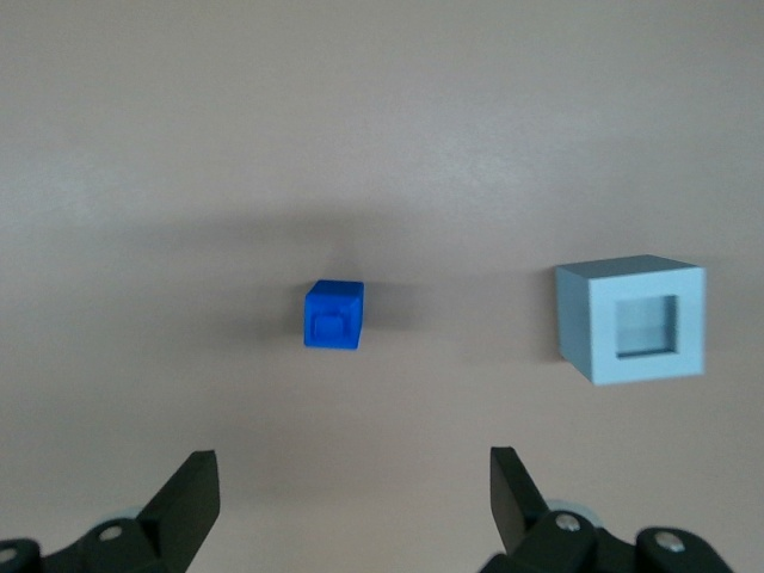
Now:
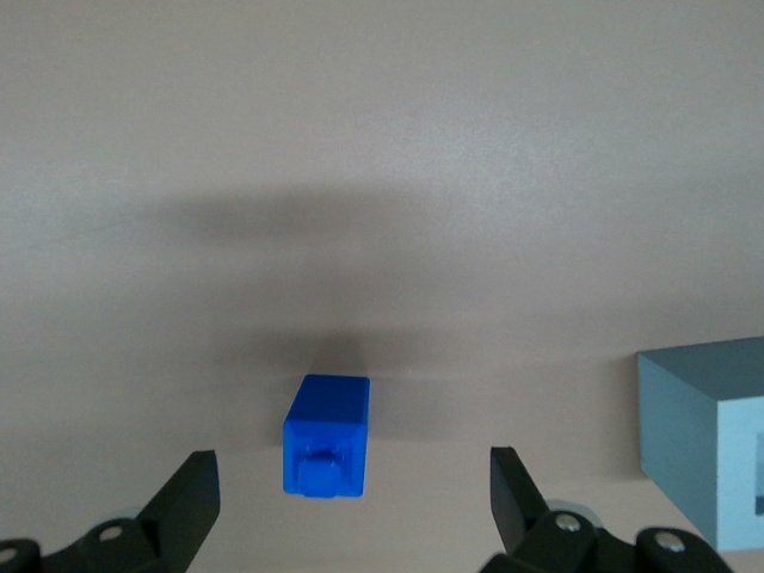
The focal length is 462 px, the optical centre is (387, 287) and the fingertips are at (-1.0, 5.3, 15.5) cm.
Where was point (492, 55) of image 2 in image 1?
[449, 51]
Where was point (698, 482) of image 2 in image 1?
[584, 342]
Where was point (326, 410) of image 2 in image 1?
[333, 291]
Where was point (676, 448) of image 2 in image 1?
[573, 324]
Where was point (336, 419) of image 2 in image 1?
[341, 294]
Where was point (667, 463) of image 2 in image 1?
[570, 338]
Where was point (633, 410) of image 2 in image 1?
[552, 308]
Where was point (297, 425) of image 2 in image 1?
[315, 297]
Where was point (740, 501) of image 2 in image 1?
[606, 349]
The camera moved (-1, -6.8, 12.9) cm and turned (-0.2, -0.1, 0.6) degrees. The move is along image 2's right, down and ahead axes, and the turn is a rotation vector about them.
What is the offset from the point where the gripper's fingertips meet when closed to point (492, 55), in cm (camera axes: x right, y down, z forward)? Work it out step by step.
Match in image 1: (449, 51)
Lens distortion: small
Without the rotation = (449, 51) rotated by (0.2, 0.1, -0.6) degrees = (447, 48)
Parallax in x = 447 − 492 = -45 px
Pixels from centre = 447 − 387 = 60 px
Depth = (focal length × move right − pixels from centre × move ahead) ÷ parallax = (462 × (-1) − 60 × 12.9) ÷ (-45) = (-462 − 774) ÷ (-45) = -1236 ÷ (-45) = 27.5 cm
Right of the camera = (x − centre x) × depth ÷ focal length = (492 − 387) × 27.5 ÷ 462 = 6.2 cm
Down from the camera = (y − centre y) × depth ÷ focal length = (55 − 287) × 27.5 ÷ 462 = -13.8 cm
Offset = (right, down, depth) − fingertips = (6.2, -13.8, 27.5) − (-1.0, 5.3, 15.5) = (7.2, -19.1, 12.0) cm
Between the fingers? no
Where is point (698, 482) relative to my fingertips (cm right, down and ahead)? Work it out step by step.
Match in image 1: (584, 342)
Lens distortion: small
Without the rotation = (584, 342) rotated by (0.2, 0.1, -0.6) degrees = (585, 338)
Parallax in y = 338 − 482 = -144 px
Pixels from centre = 338 − 287 = 51 px
Depth = (focal length × move down − pixels from centre × move ahead) ÷ parallax = (462 × (-6.8) − 51 × 12.9) ÷ (-144) = (-3141.6 − 657.9) ÷ (-144) = -3799.5 ÷ (-144) = 26.4 cm
Right of the camera ≈ 18.1 cm
Down from the camera ≈ 11.4 cm
Offset = (right, down, depth) − fingertips = (18.1, 11.4, 26.4) − (-1.0, 5.3, 15.5) = (19.1, 6.1, 10.9) cm
Between the fingers? no
